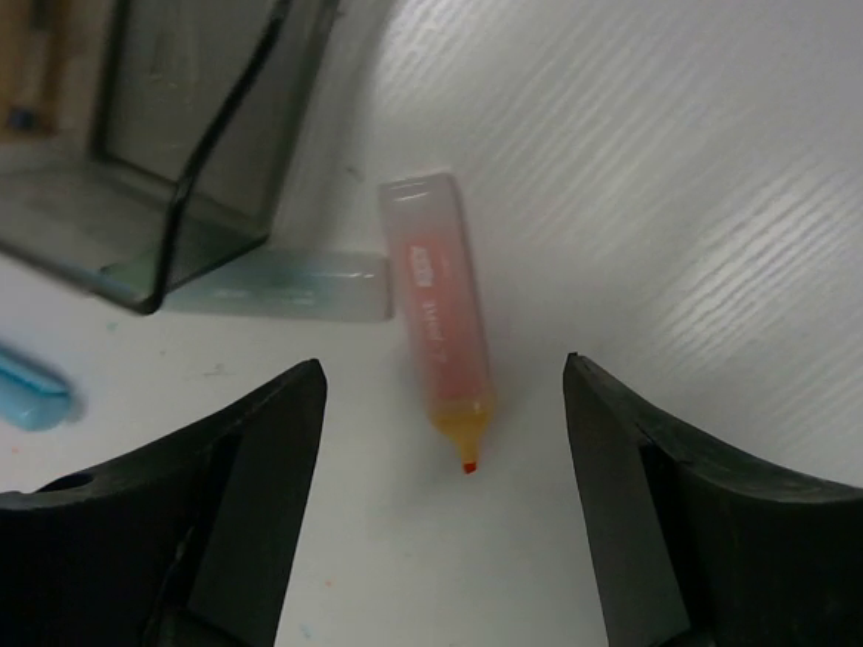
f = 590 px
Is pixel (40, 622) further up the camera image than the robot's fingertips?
No.
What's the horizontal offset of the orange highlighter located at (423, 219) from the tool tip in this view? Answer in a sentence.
It comes to 0.8 cm left.
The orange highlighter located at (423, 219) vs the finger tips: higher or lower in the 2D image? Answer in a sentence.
In the 2D image, the orange highlighter located at (423, 219) appears higher than the finger tips.
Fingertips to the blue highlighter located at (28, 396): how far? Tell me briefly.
Something like 17.2 cm.
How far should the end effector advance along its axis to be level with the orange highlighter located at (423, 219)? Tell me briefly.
Roughly 5.9 cm ahead of the tips.
